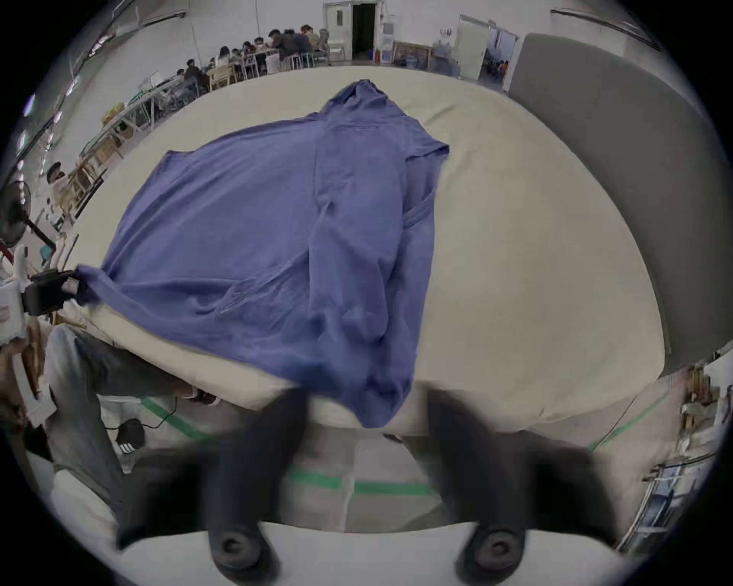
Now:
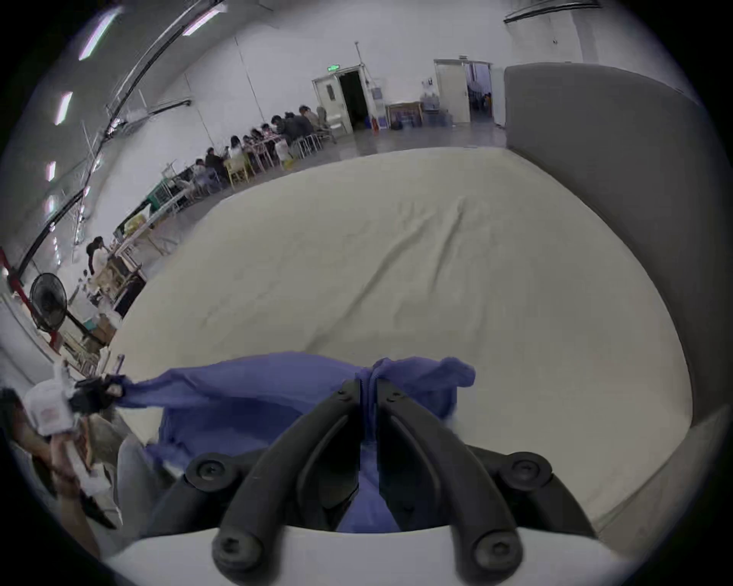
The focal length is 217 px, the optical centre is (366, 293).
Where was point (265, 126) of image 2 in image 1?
[259, 39]
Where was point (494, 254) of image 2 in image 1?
[481, 134]
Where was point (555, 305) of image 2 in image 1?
[537, 182]
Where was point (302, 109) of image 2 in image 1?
[305, 28]
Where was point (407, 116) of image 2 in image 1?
[414, 57]
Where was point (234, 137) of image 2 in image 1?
[223, 48]
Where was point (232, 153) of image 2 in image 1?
[218, 63]
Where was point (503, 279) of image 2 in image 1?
[489, 148]
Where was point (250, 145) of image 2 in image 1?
[239, 57]
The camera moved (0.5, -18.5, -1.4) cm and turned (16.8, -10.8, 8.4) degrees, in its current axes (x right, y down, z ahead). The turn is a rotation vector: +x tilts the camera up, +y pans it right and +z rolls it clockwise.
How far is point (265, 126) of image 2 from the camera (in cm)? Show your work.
In image 1: (259, 39)
Lens distortion: too large to triangulate
Estimated depth ≈ 441.0 cm
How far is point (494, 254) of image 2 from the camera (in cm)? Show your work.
In image 1: (481, 134)
Lens distortion: too large to triangulate
Estimated depth ≈ 38.4 cm
